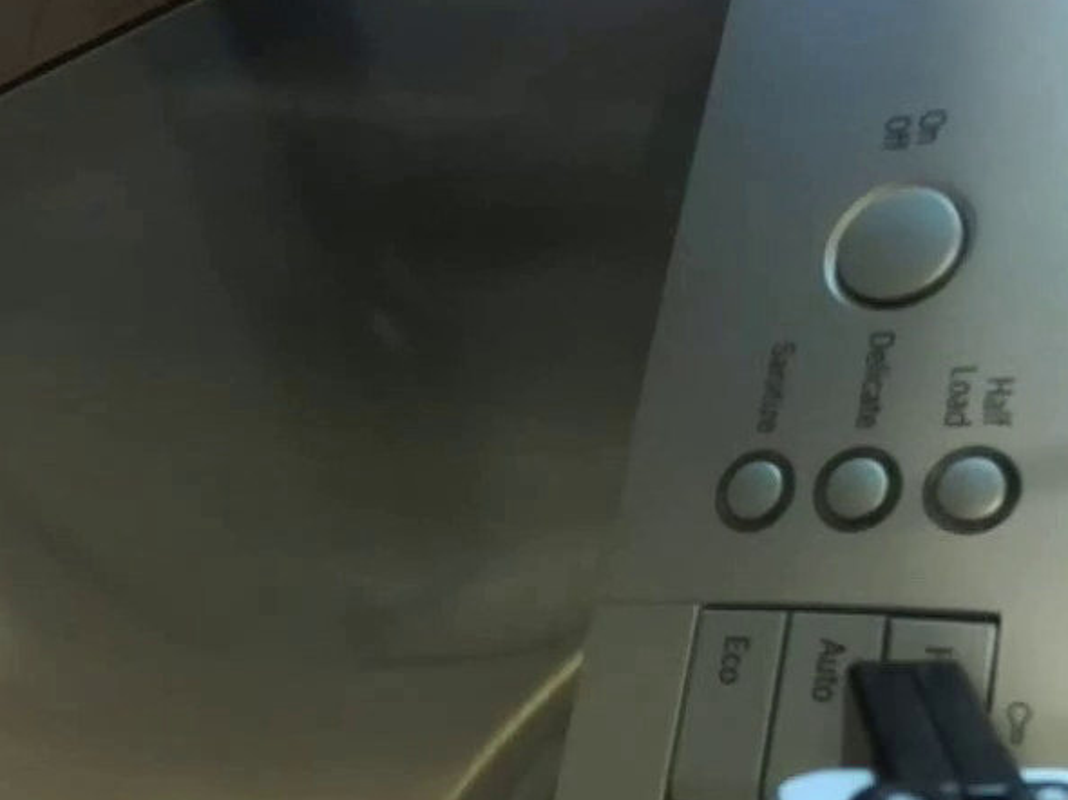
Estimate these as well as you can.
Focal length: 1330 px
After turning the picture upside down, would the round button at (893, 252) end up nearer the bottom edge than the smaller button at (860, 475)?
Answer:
yes
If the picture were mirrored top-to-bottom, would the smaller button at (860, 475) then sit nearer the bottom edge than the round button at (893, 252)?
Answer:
no
